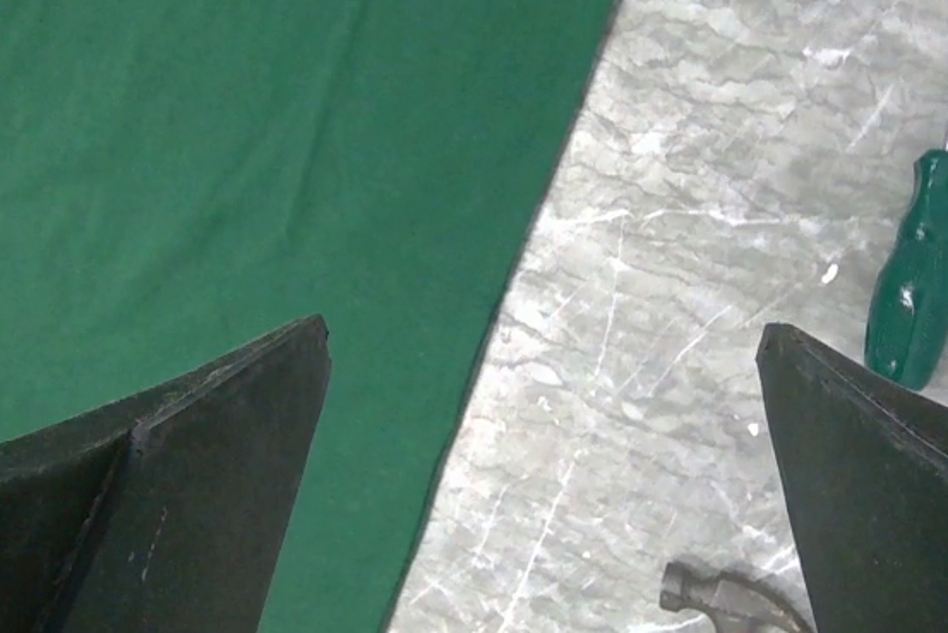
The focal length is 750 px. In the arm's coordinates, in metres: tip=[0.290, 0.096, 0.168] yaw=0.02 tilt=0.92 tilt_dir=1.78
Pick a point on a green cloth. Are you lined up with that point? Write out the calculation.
Green cloth: at (213, 52)
Going straight down, the gripper lands at: (647, 301)
Offset right in the image ≈ -0.203 m
Offset up in the image ≈ 0.114 m
Image right, in the arm's axes = (cos(yaw), sin(yaw)) = (cos(0.02), sin(0.02)) = (1.000, 0.020)
Image up, in the arm's axes = (-sin(yaw), cos(yaw)) = (-0.020, 1.000)
Move = offset right · image right + offset up · image up = -0.203 · (1.000, 0.020) + 0.114 · (-0.020, 1.000) = (-0.205, 0.110) m
Target = tip + move = (0.290, 0.096) + (-0.205, 0.110) = (0.085, 0.206) m
Length of the move = √((-0.205)² + 0.110²) = 0.233 m
Lined up (within 0.02 m)? 0.233 ≥ 0.02, so no
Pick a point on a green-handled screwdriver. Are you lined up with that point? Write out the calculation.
Green-handled screwdriver: at (914, 299)
Going straight down, the gripper lands at: (647, 301)
Offset right in the image ≈ 0.098 m
Offset up in the image ≈ 0.004 m
Image right, in the arm's axes = (cos(yaw), sin(yaw)) = (cos(0.02), sin(0.02)) = (1.000, 0.020)
Image up, in the arm's axes = (-sin(yaw), cos(yaw)) = (-0.020, 1.000)
Move = offset right · image right + offset up · image up = 0.098 · (1.000, 0.020) + 0.004 · (-0.020, 1.000) = (0.098, 0.006) m
Target = tip + move = (0.290, 0.096) + (0.098, 0.006) = (0.388, 0.102) m
Length of the move = √(0.098² + 0.006²) = 0.098 m
Lined up (within 0.02 m)? 0.098 ≥ 0.02, so no
